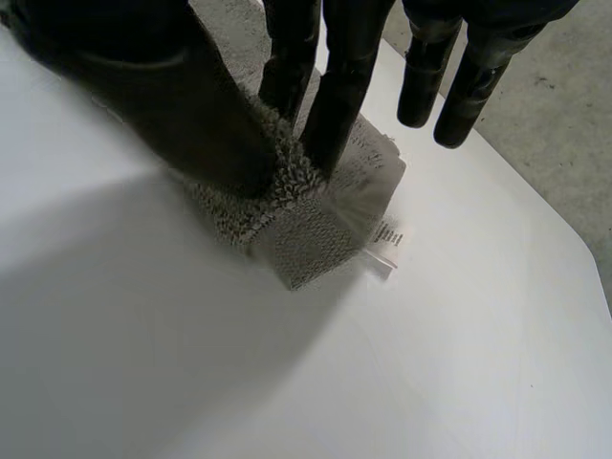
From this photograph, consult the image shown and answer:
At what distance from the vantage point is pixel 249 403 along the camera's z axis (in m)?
0.147

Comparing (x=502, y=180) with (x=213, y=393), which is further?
(x=502, y=180)

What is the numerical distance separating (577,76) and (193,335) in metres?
0.611

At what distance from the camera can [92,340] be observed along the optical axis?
0.426 feet

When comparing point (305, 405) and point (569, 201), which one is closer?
point (305, 405)

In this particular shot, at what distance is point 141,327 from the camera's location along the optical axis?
0.140 m

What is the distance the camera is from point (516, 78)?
54.9 cm

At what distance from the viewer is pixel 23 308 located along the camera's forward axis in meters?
0.124

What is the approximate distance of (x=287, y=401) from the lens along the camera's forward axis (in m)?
0.156

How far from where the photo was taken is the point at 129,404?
12.7 centimetres

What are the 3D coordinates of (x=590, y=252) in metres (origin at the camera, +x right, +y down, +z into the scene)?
(0.425, 0.039, 0.551)

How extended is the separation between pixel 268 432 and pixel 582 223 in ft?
2.022

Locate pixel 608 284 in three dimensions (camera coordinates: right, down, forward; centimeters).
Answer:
(46.2, 8.8, 56.3)

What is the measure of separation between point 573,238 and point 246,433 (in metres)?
0.577

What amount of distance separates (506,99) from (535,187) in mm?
143

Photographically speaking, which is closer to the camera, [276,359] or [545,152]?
[276,359]

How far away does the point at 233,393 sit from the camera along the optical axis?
14.6 cm
